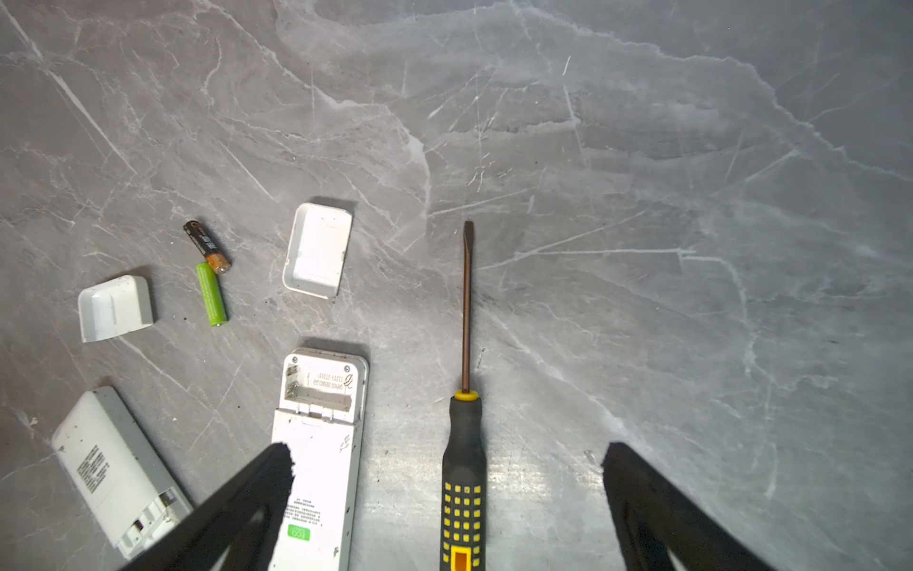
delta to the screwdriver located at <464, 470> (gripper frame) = right: 0.011 m, then down: 0.077 m, then forward: 0.048 m
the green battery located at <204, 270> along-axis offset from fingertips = 0.145 m
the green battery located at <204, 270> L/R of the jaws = left
